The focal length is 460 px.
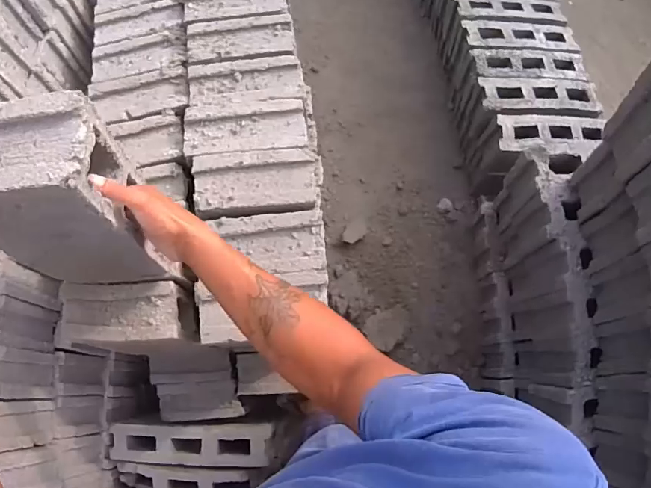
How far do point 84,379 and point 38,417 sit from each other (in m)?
0.200

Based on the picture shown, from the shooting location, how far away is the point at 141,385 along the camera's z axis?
1.217 metres

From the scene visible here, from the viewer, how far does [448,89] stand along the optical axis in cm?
162.6

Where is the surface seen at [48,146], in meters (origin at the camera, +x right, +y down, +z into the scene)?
(-0.243, -0.086, 0.346)

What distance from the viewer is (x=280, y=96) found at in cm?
78.3

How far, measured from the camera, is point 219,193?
716 millimetres

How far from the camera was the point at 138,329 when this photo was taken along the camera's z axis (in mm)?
684

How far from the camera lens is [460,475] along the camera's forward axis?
21.1 centimetres

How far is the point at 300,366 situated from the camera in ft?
1.409

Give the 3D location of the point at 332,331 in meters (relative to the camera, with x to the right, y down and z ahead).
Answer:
(0.007, 0.081, 0.423)

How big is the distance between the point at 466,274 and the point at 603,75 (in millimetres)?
1241

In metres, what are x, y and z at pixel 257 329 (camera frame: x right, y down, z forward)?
(-0.065, 0.085, 0.446)

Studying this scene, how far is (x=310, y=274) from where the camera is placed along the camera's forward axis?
0.703 meters

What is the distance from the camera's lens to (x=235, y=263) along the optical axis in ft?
1.510
